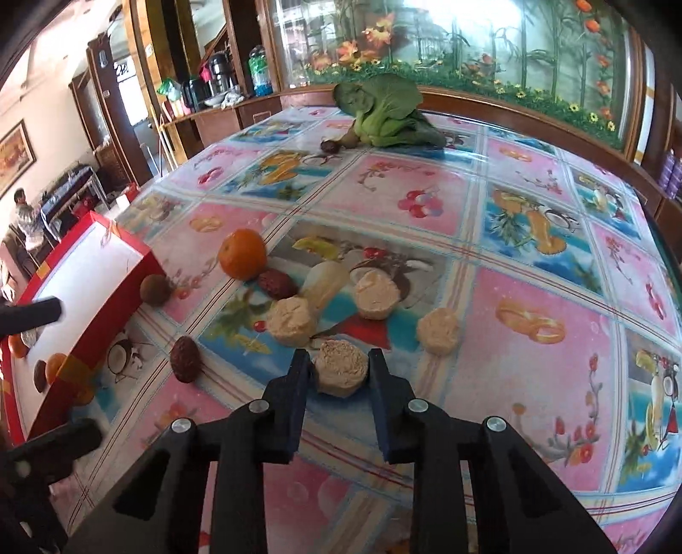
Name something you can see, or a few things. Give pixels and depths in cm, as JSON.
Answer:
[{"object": "beige banana chunk", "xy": [341, 374], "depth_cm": 11.0}, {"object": "leafy green vegetable", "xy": [379, 111], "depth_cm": 25.9}, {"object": "brown round fruit", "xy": [156, 290], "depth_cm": 15.5}]

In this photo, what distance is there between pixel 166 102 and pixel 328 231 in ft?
6.461

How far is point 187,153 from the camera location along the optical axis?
1.552 metres

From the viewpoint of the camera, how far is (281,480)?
3.55 inches

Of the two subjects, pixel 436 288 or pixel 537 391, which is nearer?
pixel 537 391

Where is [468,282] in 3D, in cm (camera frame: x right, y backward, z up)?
(8.0, -14.7, 0.4)

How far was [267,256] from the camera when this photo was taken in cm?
16.5

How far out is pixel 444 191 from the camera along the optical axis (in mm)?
215

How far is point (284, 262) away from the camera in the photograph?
0.577ft

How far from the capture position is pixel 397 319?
0.453 ft

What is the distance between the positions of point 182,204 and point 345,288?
0.792 feet

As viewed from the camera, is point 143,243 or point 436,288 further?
point 143,243

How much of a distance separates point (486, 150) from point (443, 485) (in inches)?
14.68

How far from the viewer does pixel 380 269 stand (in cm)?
16.2

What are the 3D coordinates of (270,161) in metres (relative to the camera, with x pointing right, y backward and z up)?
(-0.086, -0.302, 0.163)

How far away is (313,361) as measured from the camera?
11.6 centimetres

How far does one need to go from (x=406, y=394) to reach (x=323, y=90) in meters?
1.279

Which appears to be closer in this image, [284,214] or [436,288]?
[436,288]
